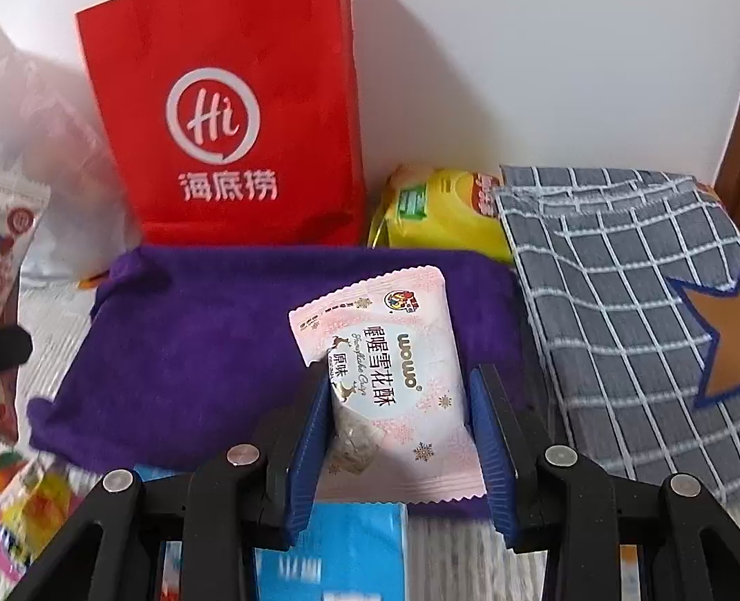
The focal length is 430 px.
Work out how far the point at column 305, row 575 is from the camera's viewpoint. 6.5 inches.
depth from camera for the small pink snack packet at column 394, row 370 4.6 inches.
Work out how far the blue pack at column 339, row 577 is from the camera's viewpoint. 6.5 inches.
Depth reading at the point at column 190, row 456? 10.4 inches.
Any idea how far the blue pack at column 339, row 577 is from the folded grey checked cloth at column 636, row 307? 11.7 inches.
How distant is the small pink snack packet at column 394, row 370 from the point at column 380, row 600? 4.8 inches.
